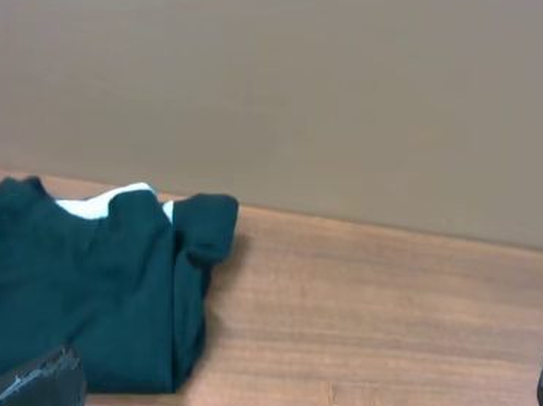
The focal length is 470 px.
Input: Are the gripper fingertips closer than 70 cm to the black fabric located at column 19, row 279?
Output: Yes
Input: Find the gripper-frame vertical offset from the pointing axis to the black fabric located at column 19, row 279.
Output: Down by 16.1 cm
